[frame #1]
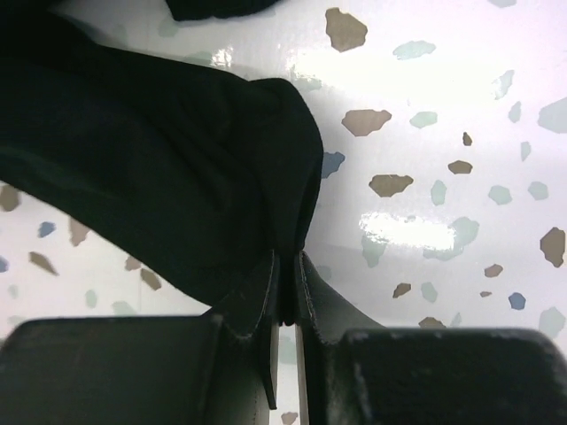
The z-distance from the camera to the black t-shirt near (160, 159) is 149 mm.
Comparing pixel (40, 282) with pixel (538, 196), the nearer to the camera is pixel (538, 196).
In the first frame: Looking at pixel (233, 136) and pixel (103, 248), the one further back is pixel (103, 248).
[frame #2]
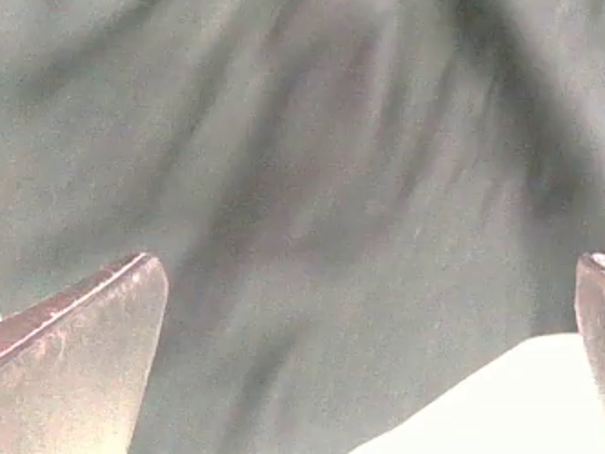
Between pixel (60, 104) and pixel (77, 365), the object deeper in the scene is pixel (60, 104).
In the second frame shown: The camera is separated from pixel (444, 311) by 260 mm.
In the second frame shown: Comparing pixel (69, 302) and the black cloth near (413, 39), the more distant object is the black cloth near (413, 39).
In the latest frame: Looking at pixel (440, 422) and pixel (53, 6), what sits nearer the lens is pixel (53, 6).
